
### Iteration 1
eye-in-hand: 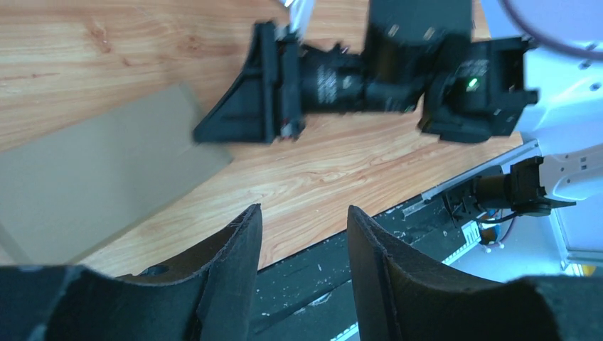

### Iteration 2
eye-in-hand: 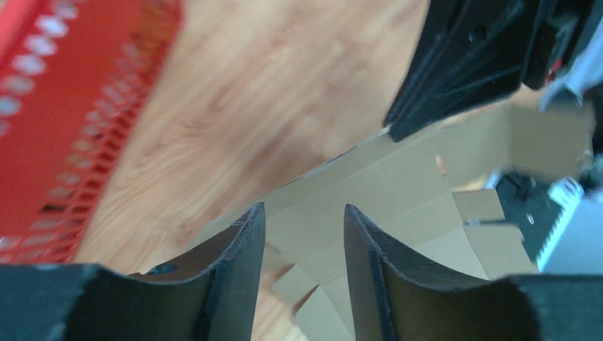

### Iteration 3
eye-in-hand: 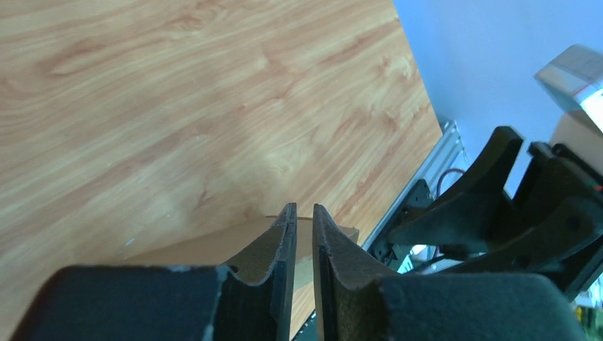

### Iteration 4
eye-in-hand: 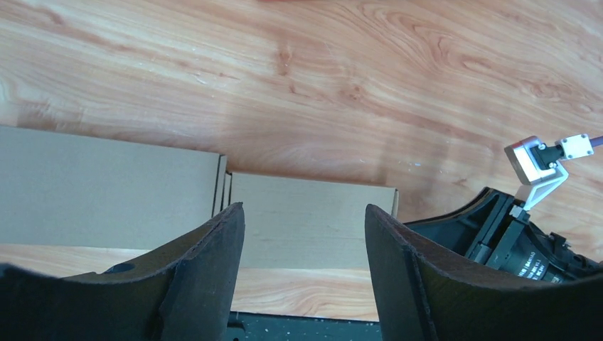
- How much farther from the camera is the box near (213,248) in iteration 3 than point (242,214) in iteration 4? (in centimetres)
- 13.9 cm
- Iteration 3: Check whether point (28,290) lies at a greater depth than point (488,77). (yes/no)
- no
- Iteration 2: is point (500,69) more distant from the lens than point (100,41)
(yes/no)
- no
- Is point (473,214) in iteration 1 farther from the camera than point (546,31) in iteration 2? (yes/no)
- yes
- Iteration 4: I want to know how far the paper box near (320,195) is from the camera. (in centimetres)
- 31.1 cm
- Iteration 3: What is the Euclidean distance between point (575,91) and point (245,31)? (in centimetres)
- 31.7 cm
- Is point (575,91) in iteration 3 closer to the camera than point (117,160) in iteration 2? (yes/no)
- yes
